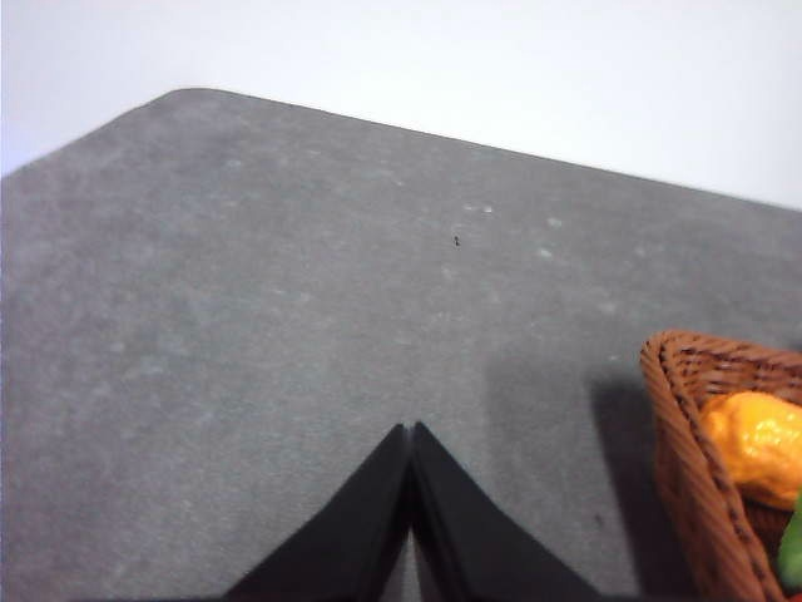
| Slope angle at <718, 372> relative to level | 73 deg |
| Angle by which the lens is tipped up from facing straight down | 57 deg |
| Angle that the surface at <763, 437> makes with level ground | 38 deg |
